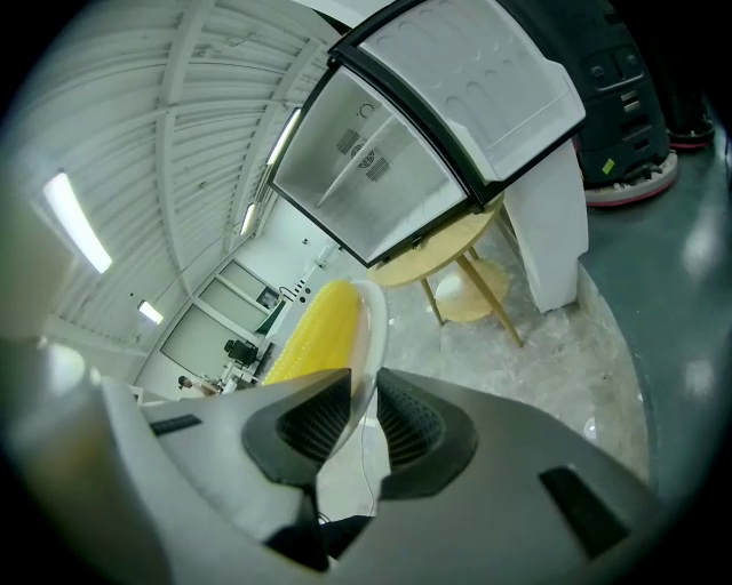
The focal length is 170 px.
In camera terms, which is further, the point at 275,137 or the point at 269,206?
the point at 269,206

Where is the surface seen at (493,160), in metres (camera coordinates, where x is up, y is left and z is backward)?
(0.238, -0.236, -0.232)

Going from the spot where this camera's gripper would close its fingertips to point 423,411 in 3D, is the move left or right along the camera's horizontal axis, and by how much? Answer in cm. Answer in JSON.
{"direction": "right", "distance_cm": 3.2}

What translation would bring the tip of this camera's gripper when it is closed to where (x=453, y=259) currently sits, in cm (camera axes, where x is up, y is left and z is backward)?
(12.0, -21.0, -26.6)

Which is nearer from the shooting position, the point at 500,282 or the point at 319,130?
the point at 319,130

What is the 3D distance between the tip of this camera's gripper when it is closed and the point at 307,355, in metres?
0.035

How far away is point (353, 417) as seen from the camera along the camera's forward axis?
10.0cm

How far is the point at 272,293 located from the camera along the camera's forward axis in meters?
5.099

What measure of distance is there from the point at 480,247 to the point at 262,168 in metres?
4.295

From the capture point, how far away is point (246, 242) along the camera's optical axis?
184.88 inches

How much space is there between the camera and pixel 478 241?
4.129 ft

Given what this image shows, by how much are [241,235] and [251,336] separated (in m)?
3.039

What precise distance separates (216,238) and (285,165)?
187.48 inches

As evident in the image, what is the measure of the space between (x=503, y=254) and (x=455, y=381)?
35.78 inches

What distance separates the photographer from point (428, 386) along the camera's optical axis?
3.09 inches

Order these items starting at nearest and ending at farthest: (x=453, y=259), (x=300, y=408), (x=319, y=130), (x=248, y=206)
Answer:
1. (x=300, y=408)
2. (x=453, y=259)
3. (x=319, y=130)
4. (x=248, y=206)

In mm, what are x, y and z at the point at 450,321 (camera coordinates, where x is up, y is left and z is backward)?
(-219, -560, -1072)

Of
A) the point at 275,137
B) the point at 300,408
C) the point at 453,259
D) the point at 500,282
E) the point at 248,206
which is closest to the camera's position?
the point at 300,408

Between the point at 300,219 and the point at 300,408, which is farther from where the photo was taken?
the point at 300,219

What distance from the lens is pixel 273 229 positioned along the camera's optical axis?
4696 millimetres

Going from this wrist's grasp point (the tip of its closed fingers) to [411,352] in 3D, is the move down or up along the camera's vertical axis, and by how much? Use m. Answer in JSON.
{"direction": "down", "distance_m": 0.393}

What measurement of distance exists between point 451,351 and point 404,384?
1037mm

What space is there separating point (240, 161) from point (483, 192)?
391.7 centimetres

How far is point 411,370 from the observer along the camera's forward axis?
1.051 metres

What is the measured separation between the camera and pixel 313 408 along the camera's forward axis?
0.069m

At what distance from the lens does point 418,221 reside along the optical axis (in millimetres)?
487

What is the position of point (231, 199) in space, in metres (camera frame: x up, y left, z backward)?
(1.989, 2.974, -3.009)
